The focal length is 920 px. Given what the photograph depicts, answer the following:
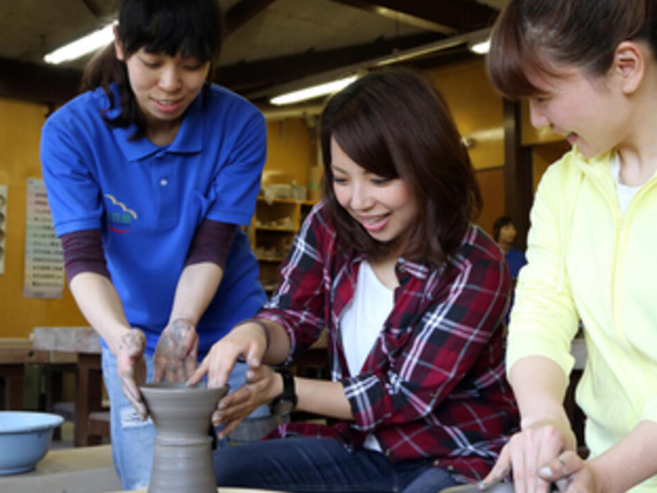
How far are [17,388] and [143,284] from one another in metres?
4.21

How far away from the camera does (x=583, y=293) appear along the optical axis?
1.37 metres

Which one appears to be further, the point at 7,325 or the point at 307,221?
the point at 7,325

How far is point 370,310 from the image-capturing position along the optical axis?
1.90 meters

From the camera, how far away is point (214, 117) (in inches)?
82.9

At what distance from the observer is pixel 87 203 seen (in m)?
2.01

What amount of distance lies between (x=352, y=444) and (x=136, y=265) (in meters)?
0.64

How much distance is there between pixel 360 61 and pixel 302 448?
8120 mm

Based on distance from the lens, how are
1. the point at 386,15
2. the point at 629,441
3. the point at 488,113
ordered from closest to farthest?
the point at 629,441 → the point at 386,15 → the point at 488,113

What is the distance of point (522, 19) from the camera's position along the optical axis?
127cm

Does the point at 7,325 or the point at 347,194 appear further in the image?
the point at 7,325

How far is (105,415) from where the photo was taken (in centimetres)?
462

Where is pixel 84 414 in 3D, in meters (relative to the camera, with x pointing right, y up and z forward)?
(-1.28, -0.87, 4.95)

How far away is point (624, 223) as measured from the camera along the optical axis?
132cm

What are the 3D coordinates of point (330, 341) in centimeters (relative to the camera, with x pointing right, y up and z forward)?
(1, -20, 201)

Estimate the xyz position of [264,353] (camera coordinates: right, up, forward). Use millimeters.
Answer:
(-123, -206, 1808)

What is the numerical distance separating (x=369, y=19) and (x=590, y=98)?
27.3 feet

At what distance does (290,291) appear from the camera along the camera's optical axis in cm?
199

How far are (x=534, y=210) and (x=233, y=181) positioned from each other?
30.8 inches

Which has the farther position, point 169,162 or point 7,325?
point 7,325

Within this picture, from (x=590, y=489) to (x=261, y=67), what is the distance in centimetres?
923

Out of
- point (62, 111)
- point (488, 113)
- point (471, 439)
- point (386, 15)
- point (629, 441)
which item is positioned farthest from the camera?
point (488, 113)

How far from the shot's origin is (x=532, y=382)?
4.10 feet
